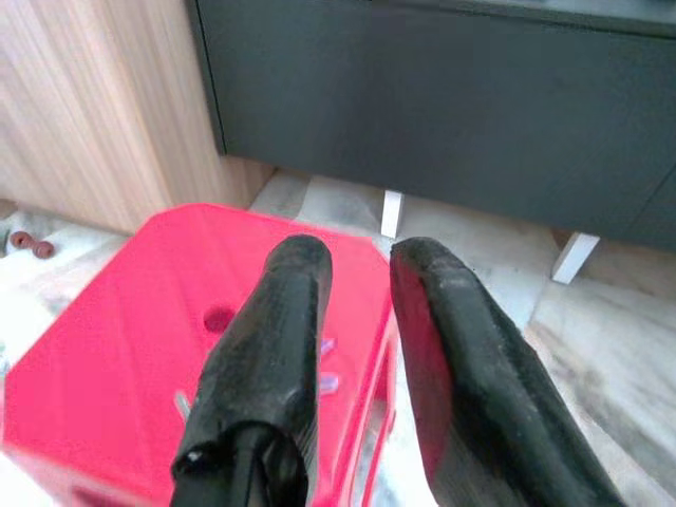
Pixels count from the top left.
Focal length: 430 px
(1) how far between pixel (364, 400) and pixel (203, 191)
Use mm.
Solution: Close to 675 millimeters.
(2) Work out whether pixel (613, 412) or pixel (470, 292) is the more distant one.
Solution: Pixel (613, 412), by depth.
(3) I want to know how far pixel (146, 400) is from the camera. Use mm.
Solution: Somewhere near 309 millimeters.
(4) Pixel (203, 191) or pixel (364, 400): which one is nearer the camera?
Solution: pixel (364, 400)
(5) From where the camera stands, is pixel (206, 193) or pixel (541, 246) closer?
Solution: Pixel (206, 193), by the look of it.
